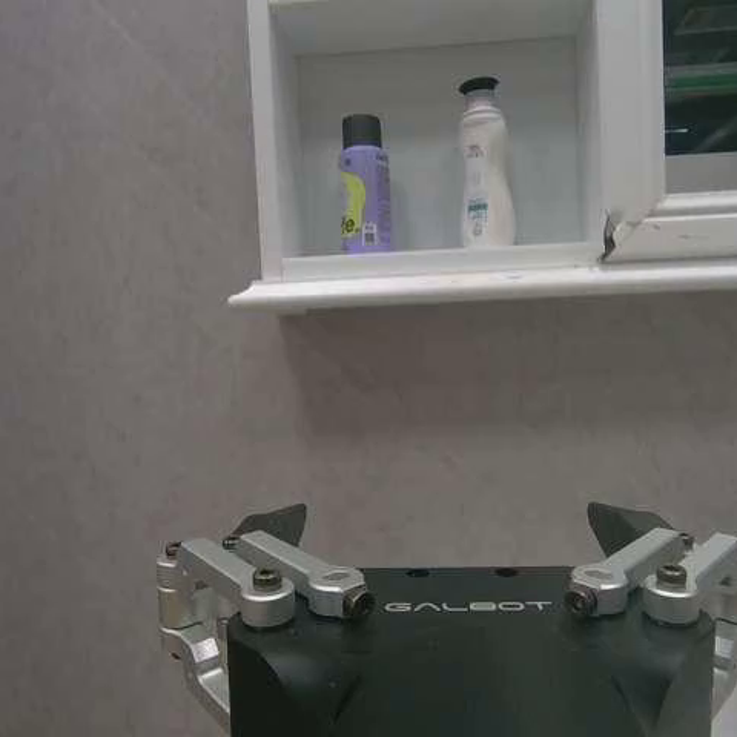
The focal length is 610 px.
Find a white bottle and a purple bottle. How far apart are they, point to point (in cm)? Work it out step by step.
White bottle: pixel (485, 165), depth ≈ 50.8 cm
Purple bottle: pixel (361, 183), depth ≈ 50.7 cm
Offset in the image plane ≈ 10.6 cm
Depth offset = 50.8 - 50.7 = 0.1 cm
Total distance = √(offset in the image plane² + depth offset²) = √(10.6² + 0.1²) = 10.6 cm
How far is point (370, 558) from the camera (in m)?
0.612
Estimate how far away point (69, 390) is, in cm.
62.4
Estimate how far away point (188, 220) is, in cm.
60.2
